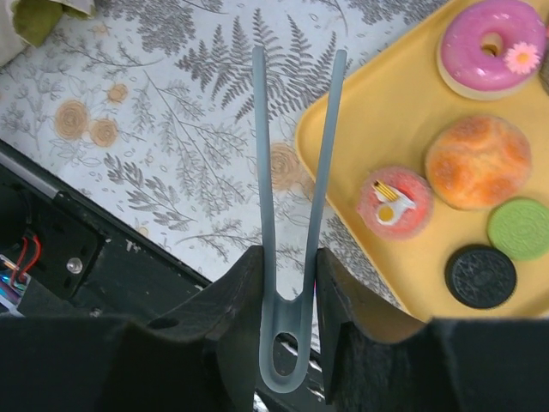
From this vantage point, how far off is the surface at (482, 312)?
About 10 inches from the camera.
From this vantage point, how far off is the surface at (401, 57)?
About 11 inches from the camera.
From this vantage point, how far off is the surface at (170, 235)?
About 13 inches from the camera.
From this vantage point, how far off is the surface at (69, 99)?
About 15 inches from the camera.
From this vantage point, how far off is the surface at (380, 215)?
About 10 inches from the camera.
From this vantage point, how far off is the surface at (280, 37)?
About 13 inches from the camera.
